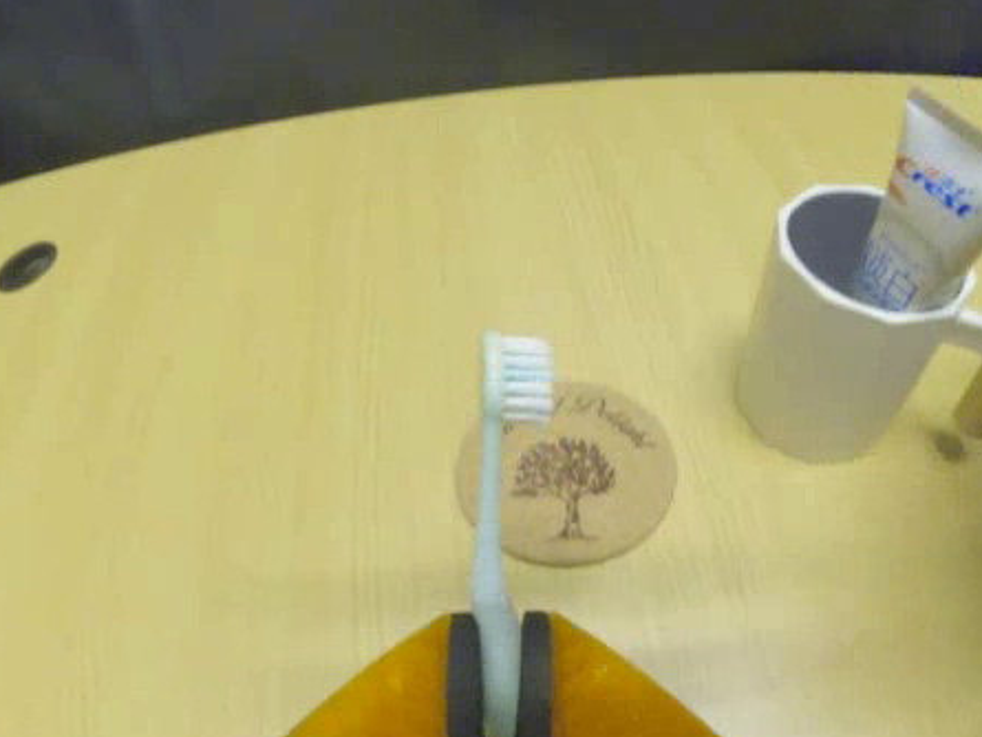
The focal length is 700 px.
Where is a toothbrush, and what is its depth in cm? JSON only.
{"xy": [515, 358], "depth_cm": 15.5}
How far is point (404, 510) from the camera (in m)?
0.300
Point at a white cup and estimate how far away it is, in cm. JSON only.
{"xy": [828, 365], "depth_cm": 25.1}
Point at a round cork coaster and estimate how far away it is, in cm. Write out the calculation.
Pixel: (583, 464)
Edges: (504, 473), (676, 473)
Apparent size = 676 − 504 = 172 px
Physical size ≈ 7.6 cm
Depth = focal length × physical size / apparent size = 700 × 7.6 / 172 = 30.9 cm
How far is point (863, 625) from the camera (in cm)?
23.8
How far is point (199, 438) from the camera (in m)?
0.336
